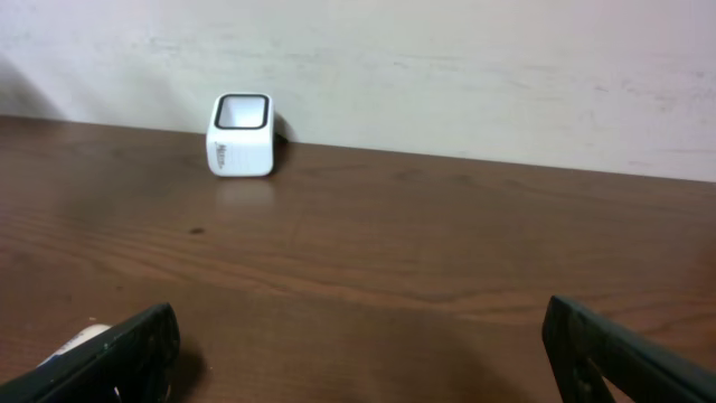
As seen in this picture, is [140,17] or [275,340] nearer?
[275,340]

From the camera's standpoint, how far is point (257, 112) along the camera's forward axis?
50.8cm

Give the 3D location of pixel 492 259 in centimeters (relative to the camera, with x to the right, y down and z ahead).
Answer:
(14.3, 6.1, 37.6)

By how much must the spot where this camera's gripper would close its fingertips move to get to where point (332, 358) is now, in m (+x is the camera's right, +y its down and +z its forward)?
(-0.016, 0.083, 0.175)

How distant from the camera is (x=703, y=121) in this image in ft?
1.68

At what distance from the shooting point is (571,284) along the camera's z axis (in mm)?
348

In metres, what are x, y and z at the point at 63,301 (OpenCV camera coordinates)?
(-0.247, 0.086, 0.304)

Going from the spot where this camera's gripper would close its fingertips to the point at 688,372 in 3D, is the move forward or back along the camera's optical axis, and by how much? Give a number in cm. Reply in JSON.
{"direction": "back", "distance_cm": 3.5}

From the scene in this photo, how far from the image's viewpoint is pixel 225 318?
0.975ft

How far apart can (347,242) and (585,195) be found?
13.86 inches

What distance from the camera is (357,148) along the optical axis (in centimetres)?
60.4

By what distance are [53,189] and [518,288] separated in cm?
55.7

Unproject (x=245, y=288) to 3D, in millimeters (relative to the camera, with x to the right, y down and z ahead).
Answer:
(-98, 79, 326)

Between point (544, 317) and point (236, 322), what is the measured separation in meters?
0.26

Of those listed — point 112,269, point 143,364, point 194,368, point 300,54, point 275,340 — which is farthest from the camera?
point 300,54

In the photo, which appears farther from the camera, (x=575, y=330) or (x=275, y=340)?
(x=275, y=340)

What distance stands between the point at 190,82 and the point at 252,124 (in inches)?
7.01

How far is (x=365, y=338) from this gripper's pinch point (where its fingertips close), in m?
0.21

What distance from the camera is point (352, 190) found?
48.6 cm

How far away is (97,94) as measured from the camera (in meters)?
0.62

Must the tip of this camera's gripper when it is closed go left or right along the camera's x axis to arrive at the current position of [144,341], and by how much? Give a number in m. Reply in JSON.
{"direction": "left", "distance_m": 0.046}

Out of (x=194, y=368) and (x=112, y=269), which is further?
(x=112, y=269)

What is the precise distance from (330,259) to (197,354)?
145 mm

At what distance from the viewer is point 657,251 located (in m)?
0.40

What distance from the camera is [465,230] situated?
418 mm

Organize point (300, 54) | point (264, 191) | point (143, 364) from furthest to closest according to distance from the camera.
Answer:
point (300, 54) → point (264, 191) → point (143, 364)

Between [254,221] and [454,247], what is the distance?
0.23 metres
